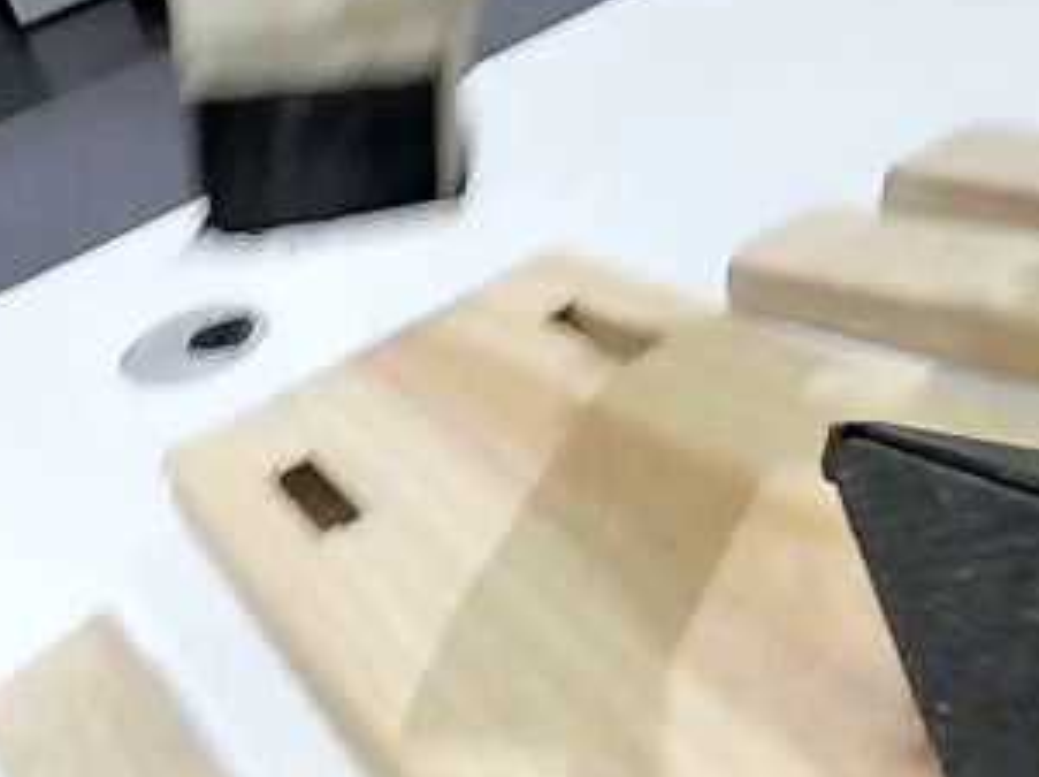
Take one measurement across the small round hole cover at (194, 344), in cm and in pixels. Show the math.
Real size ≈ 5.8 cm
Edges: (121, 363), (268, 326)
Size in pixels = √((268 − 121)² + (363 − 326)²) = 152 px
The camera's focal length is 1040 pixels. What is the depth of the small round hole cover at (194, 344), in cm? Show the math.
Distance = focal length × real size / size in pixels = 1040 × 5.8 / 152 = 39.7 cm
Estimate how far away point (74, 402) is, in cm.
38.3
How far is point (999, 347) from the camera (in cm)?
24.5
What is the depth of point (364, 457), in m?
0.27
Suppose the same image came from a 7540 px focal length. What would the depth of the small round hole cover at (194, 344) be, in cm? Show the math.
Distance = focal length × real size / size in pixels = 7540 × 5.8 / 152 = 287.7 cm
